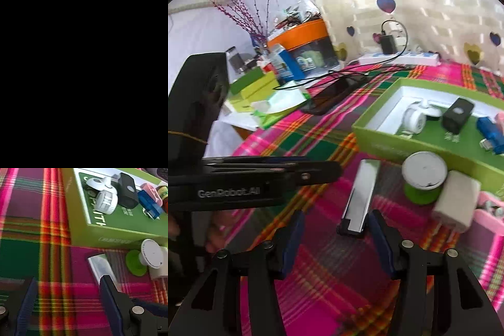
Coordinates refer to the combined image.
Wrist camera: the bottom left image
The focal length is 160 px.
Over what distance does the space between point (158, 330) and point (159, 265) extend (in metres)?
0.096

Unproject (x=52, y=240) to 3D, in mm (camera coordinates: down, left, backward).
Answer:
(-11, 30, -150)

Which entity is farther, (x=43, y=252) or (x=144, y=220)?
(x=144, y=220)

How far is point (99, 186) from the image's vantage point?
18.7 centimetres

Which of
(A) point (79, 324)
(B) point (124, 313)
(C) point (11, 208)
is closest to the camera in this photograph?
(B) point (124, 313)

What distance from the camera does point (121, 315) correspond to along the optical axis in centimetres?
8.0

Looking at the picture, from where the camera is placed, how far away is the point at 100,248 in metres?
0.170

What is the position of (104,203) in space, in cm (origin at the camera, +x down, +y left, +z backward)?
(-5.5, -2.4, -17.6)

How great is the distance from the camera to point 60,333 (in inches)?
4.53

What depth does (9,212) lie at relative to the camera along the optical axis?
0.472 ft

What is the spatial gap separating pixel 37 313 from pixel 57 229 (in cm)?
8.4

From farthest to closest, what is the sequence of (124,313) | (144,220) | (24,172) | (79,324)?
(144,220) > (24,172) > (79,324) > (124,313)

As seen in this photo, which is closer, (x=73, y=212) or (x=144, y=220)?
(x=73, y=212)

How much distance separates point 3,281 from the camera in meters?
0.115

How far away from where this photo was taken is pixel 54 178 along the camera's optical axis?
0.641 feet

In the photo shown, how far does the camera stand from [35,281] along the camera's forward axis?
110 mm

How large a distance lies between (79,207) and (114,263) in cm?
7.0

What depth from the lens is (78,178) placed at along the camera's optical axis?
214 mm

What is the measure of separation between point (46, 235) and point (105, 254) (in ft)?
0.209

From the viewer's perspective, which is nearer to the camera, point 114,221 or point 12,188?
point 12,188

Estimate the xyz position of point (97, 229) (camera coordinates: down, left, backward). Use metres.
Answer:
(-0.019, -0.012, -0.135)

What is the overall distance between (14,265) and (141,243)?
13.5 centimetres

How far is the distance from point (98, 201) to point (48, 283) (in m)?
0.111
